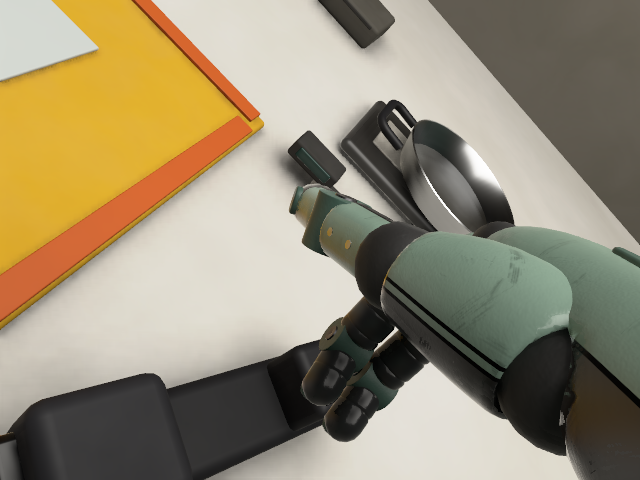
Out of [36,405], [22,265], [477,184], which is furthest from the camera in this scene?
[477,184]

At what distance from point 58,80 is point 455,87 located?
712 millimetres

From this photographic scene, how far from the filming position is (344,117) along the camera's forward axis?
585 millimetres

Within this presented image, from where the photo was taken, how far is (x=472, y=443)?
437mm

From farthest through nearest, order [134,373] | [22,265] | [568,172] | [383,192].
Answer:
[568,172]
[383,192]
[134,373]
[22,265]

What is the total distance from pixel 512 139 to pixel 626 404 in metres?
0.981

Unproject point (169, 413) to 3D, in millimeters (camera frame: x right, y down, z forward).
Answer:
(-61, 71, 211)

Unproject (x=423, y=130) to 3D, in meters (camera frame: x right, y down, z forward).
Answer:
(0.120, -0.127, 0.601)

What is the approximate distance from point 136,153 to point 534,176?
77.7 centimetres

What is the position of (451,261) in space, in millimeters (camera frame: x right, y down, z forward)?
(22, 4, 87)

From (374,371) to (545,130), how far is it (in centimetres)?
208.7

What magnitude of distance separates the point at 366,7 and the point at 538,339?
0.719 meters

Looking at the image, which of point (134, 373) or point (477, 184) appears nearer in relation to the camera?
point (134, 373)

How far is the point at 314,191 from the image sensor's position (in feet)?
0.458

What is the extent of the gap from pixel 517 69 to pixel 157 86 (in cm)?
182.8

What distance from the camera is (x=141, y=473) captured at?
0.192 metres

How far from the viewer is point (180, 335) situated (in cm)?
31.2

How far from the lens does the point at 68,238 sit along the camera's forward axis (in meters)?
0.284

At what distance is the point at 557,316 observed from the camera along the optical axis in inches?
2.91

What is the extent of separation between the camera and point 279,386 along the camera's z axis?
0.968 feet

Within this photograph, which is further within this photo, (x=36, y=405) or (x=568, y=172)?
(x=568, y=172)

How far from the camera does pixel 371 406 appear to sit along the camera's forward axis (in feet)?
0.505

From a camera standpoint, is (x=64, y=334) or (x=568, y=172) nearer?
(x=64, y=334)
